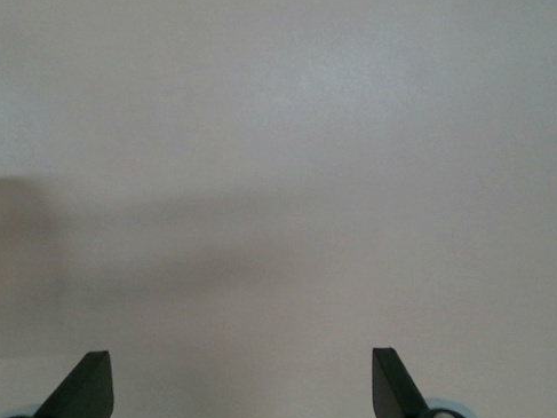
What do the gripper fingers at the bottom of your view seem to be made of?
Possibly plastic or rubber
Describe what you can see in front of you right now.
I see a plain, smooth, pale surface with nothing clearly resting on it. Two dark gripper fingers poke in at the bottom edge, and there are soft, blurry shadows or reflections on the left. A faint patch of light shows towards the top.
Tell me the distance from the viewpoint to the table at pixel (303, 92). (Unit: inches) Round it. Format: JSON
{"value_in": 23}
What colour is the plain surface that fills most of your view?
Light grey-beige
